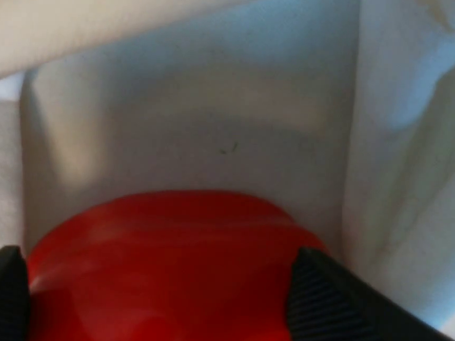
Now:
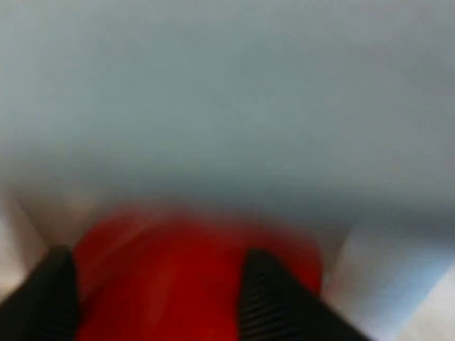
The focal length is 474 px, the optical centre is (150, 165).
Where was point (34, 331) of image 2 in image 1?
on the gripper
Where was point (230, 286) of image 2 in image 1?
moved
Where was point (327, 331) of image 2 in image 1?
on the gripper
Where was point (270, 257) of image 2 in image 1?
on the gripper
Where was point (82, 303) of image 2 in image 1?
on the gripper
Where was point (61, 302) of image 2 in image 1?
on the gripper
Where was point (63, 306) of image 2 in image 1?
on the gripper
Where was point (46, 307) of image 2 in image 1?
on the gripper
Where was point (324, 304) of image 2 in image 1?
on the gripper
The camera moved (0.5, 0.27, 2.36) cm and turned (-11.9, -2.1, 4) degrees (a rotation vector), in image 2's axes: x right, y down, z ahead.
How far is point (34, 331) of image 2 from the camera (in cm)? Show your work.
Match in image 1: it moves with the camera, so can't triangulate
Depth by eye ≈ 8.1 cm
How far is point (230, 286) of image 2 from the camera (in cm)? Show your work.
Match in image 1: it moved, so can't triangulate
Depth by eye ≈ 11.7 cm
